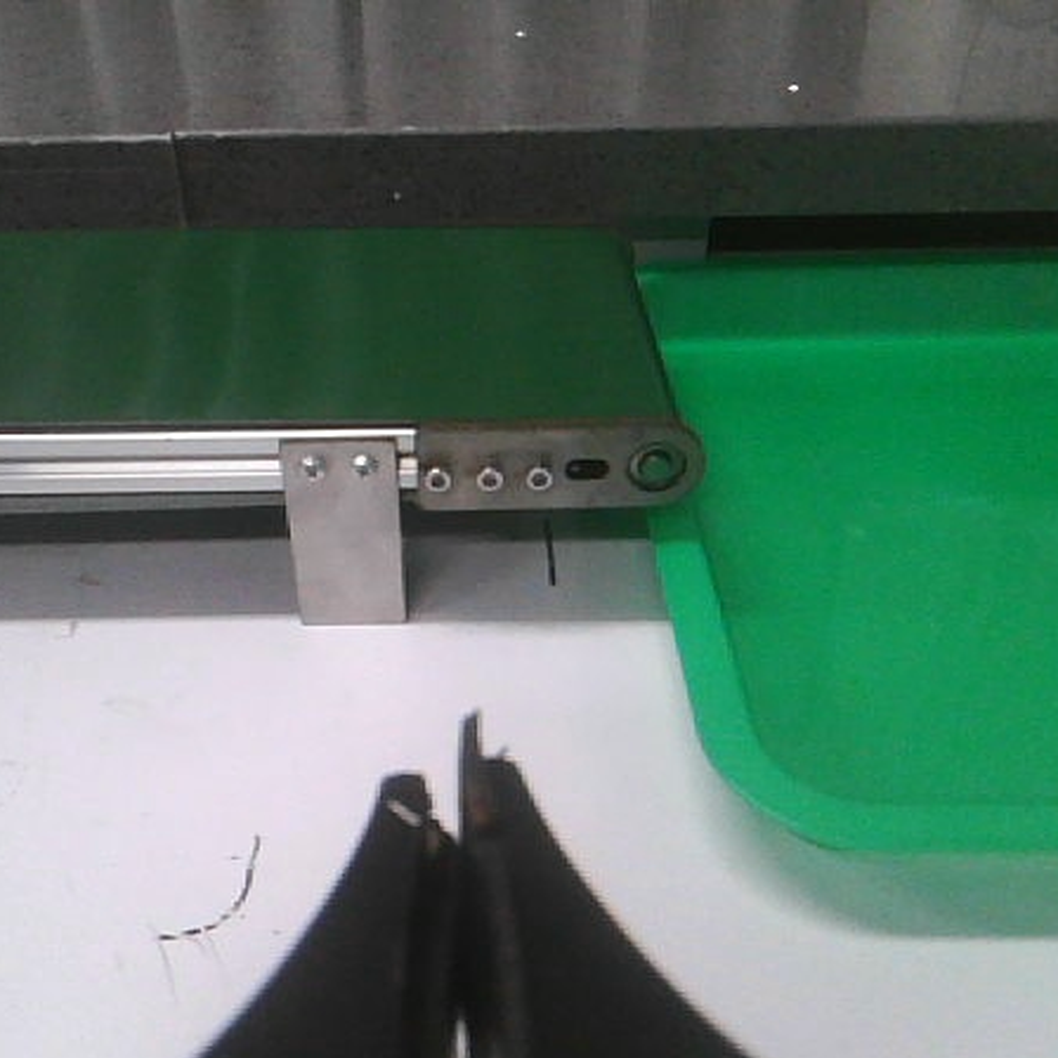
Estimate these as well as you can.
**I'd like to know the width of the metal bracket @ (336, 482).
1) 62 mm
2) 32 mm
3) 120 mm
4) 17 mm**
2

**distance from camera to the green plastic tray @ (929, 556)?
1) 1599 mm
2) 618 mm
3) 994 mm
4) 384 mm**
4

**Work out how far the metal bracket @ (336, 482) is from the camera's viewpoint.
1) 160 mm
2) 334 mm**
2

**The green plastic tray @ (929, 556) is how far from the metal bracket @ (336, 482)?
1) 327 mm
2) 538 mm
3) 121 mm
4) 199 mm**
4

